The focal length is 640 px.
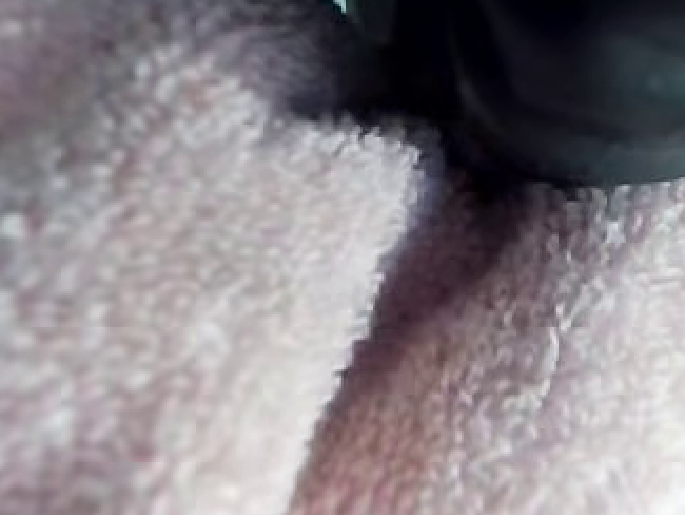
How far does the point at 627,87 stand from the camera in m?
0.07

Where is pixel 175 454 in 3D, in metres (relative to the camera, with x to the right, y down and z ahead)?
(-0.019, 0.024, 0.089)

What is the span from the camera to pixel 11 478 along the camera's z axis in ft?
0.28

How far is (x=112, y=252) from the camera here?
0.10 m

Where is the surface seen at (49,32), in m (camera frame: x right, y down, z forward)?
(-0.041, -0.033, 0.100)

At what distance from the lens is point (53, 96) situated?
3.89 inches

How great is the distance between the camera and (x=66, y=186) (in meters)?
0.10

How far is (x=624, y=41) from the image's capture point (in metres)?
0.07

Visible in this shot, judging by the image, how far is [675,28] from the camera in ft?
0.21

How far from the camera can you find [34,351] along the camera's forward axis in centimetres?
9.0

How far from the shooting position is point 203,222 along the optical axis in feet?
0.32
